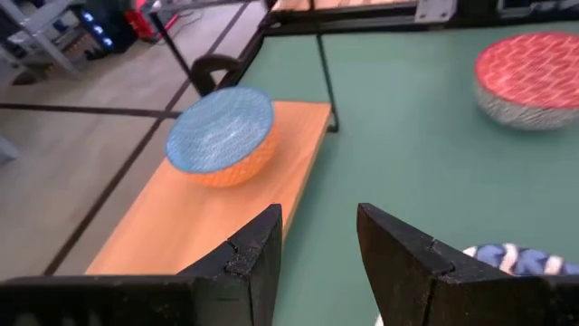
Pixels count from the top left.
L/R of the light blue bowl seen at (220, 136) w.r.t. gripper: left
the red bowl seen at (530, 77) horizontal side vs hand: right
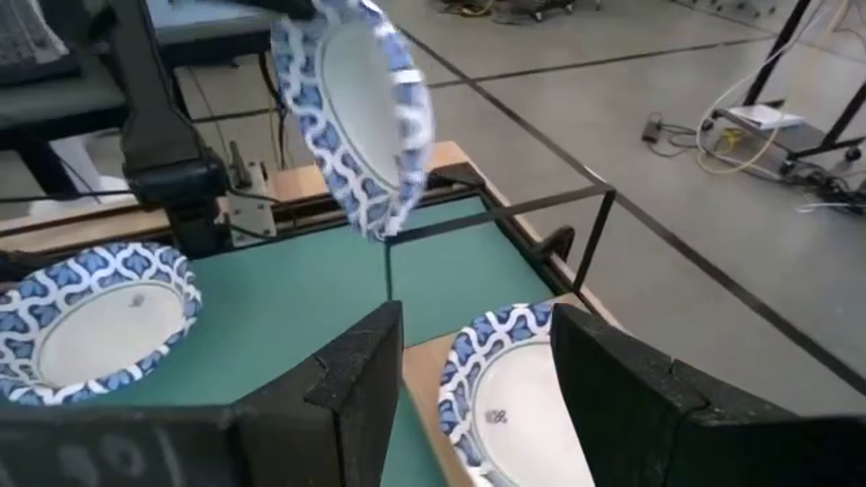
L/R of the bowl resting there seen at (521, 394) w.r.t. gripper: right
